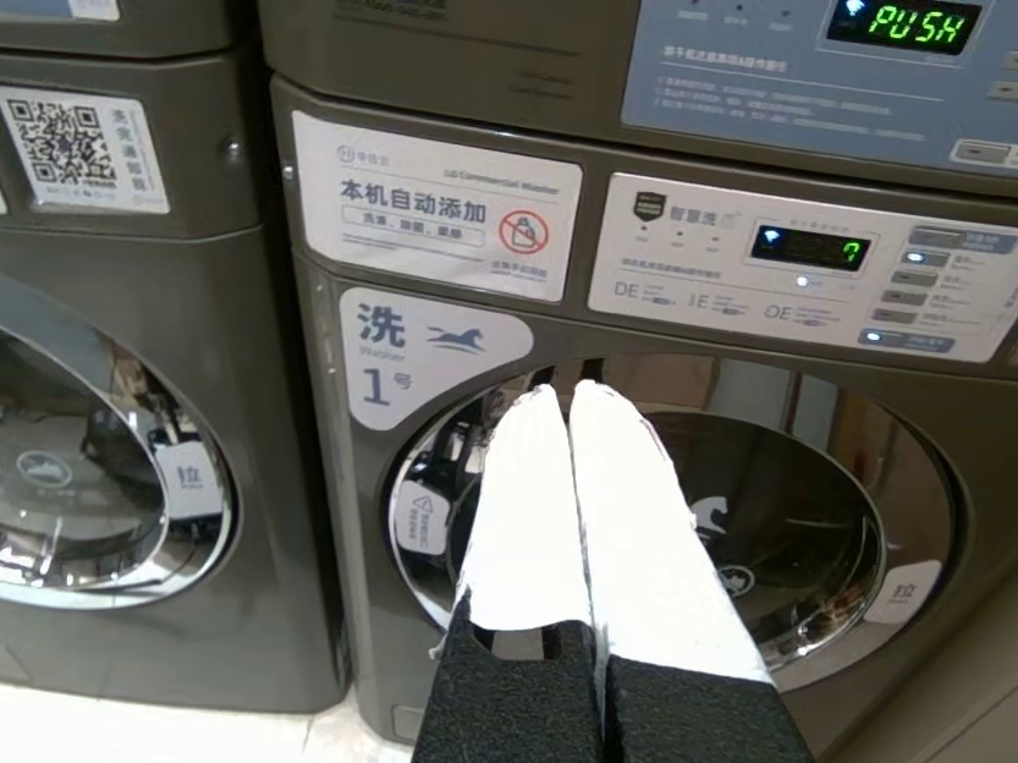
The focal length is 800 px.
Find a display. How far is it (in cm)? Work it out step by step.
Pixel: (831, 252)
Edge pixels: (755, 240), (864, 256)
Apparent size = √((864 - 755)² + (256 - 240)²) = 110 px
True size ≈ 6.8 cm
Distance from the camera = focal length × true size / apparent size = 800 × 6.8 / 110 = 49.5 cm
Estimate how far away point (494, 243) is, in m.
0.528
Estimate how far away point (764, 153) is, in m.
0.451
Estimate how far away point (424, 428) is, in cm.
67.2
